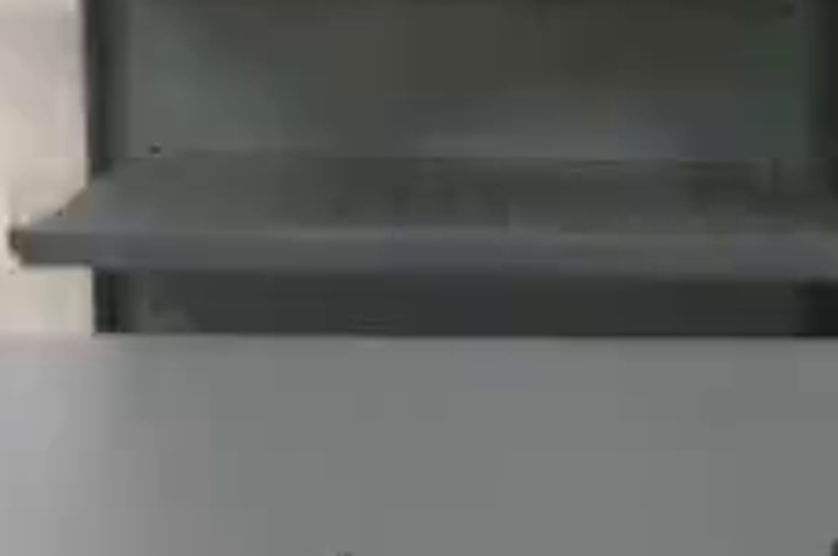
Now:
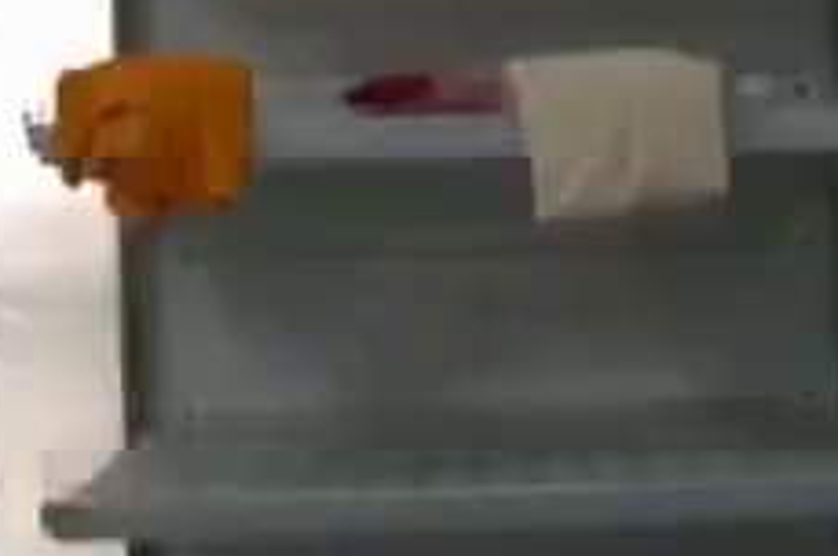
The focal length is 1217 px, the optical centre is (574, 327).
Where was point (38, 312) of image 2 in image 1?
[1, 37]
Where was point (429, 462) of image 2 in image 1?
[401, 207]
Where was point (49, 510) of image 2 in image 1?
[16, 236]
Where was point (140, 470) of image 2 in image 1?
[108, 199]
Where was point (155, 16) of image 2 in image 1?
out of view
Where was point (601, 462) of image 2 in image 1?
[572, 216]
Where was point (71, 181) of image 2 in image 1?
out of view
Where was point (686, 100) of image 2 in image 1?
out of view
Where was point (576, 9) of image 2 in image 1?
out of view
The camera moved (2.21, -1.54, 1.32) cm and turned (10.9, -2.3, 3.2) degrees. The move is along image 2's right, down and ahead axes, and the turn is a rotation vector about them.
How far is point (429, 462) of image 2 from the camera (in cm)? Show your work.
Same point in image 1: (401, 207)
Lens distortion: small
Without the rotation = (401, 207) rotated by (-10.9, 2.3, -3.2) degrees = (451, 448)
Parallax in x = 451 - 429 = 22 px
Pixels from centre = 451 - 574 = -123 px
Depth = (focal length * move right - pixels from centre * move ahead) / parallax = (1217 * 2.21 - (-123) * 1.32) / 22 = (2689.57 - (-162.36)) / 22 = 2851.93 / 22 = 129.6 cm
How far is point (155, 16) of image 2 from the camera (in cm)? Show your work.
Same point in image 1: out of view, so can't triangulate
Estimated depth ≈ 151.0 cm
